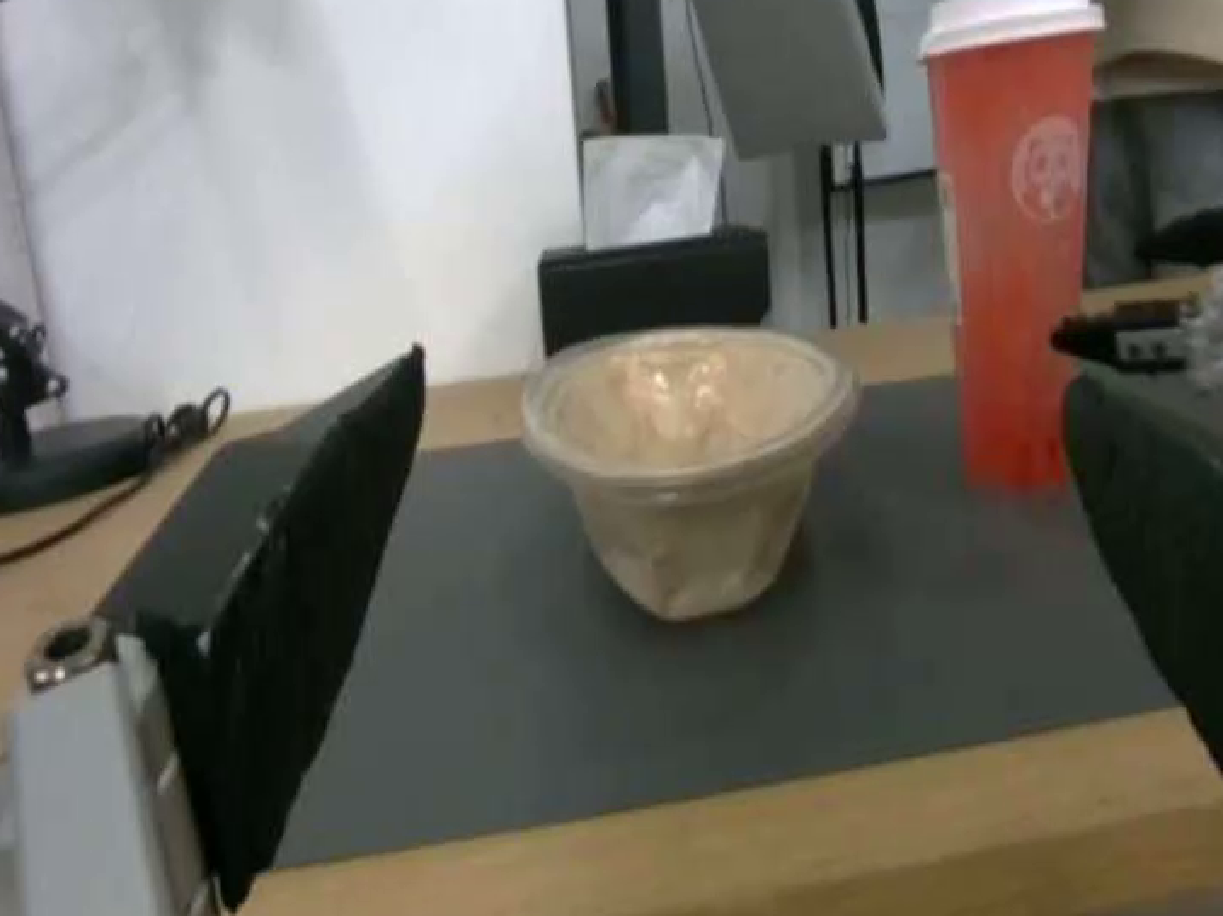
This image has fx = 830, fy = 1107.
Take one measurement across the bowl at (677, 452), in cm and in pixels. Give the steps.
True size ≈ 14.0 cm
Edges: (527, 382), (801, 511)
Size in pixels = √((801 - 527)² + (511 - 382)²) = 303 px
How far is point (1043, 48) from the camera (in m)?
0.373
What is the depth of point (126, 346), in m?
0.809
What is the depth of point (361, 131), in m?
0.802
